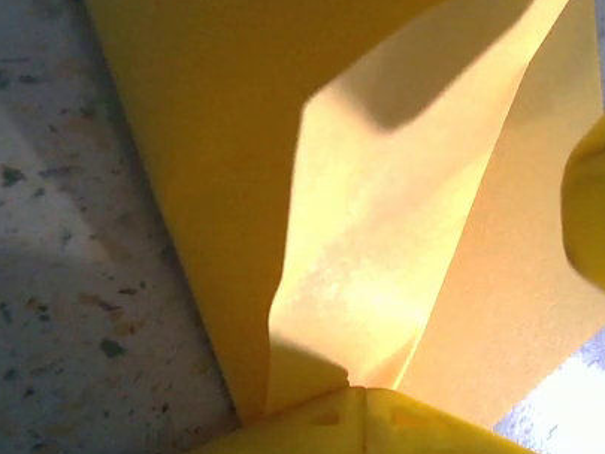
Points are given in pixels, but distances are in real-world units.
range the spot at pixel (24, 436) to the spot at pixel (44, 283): 0.7 inches.
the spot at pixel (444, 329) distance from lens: 4.1 inches.
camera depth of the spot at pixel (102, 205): 2.7 inches.
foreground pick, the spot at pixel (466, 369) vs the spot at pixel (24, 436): The spot at pixel (24, 436).
